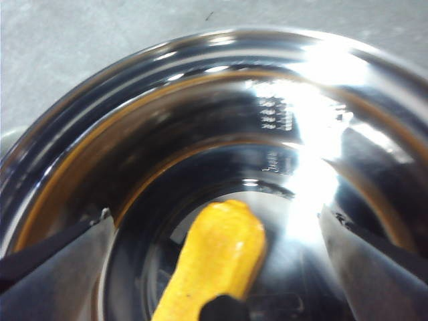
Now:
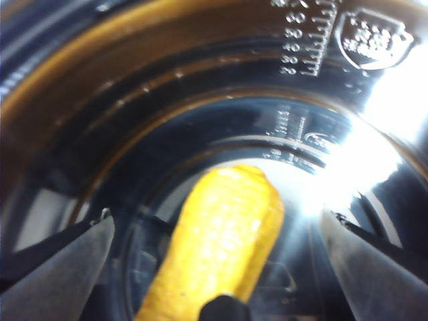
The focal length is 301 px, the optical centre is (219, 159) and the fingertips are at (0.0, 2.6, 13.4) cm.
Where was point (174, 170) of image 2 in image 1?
[185, 201]
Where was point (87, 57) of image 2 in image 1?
[117, 120]
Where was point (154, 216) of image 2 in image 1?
[168, 239]
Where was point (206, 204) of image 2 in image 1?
[204, 230]
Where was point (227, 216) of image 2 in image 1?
[218, 239]
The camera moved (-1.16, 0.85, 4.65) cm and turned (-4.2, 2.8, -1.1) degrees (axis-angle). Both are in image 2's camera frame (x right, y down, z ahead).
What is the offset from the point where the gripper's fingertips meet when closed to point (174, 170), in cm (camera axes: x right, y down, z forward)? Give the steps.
Match in image 1: (185, 201)
Lens distortion: small
Without the rotation = (185, 201) rotated by (4.2, -2.8, 1.1) degrees = (170, 178)
Disparity in y = 178 - 170 = 8 px, too small to triangulate
Depth by eye ≈ 18.4 cm
Right of the camera = (x - centre x) × depth / focal length = (174 - 219) × 18.4 / 301 = -2.8 cm
Down from the camera = (y - centre y) × depth / focal length = (170 - 159) × 18.4 / 301 = 0.7 cm
Offset = (right, down, depth) - fingertips = (-2.8, 0.7, 18.4) - (0.0, 2.6, 13.4) = (-2.8, -1.9, 5.0) cm
Is that point where the fingertips would close? no
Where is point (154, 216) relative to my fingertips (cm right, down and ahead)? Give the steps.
Match in image 1: (168, 239)
Lens distortion: small
Without the rotation = (168, 239) rotated by (4.2, -2.8, 1.1) degrees = (152, 215)
Disparity in x = 152 - 154 = -2 px, too small to triangulate
Depth by eye ≈ 18.4 cm
Right of the camera = (x - centre x) × depth / focal length = (154 - 219) × 18.4 / 301 = -4.0 cm
Down from the camera = (y - centre y) × depth / focal length = (216 - 159) × 18.4 / 301 = 3.5 cm
Offset = (right, down, depth) - fingertips = (-4.0, 3.5, 18.4) - (0.0, 2.6, 13.4) = (-4.0, 0.9, 5.0) cm
Is that point where the fingertips would close? no
